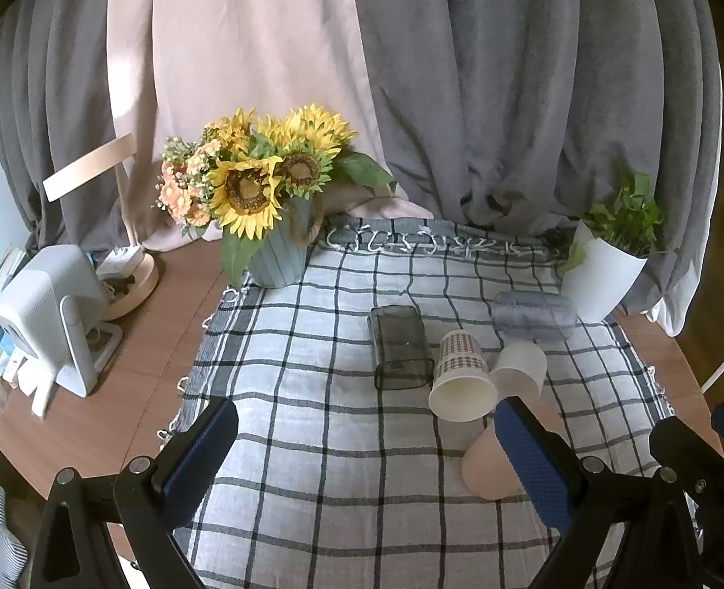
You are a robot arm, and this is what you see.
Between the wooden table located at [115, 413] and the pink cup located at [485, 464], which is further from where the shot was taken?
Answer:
the wooden table
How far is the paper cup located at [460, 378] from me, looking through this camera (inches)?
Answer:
about 11.2 inches
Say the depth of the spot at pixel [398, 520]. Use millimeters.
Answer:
about 234 millimeters
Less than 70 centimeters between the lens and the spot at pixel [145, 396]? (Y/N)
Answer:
Y
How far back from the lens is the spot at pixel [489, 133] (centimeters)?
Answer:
about 43.8 centimeters
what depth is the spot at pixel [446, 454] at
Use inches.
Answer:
about 11.2 inches
